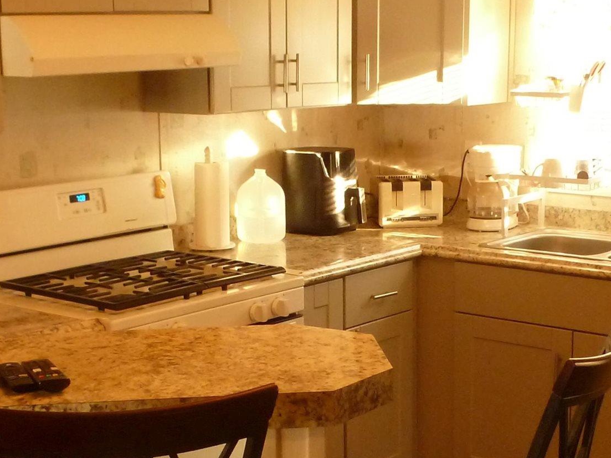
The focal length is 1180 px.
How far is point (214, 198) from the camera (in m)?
3.934
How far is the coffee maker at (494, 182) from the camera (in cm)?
432.5
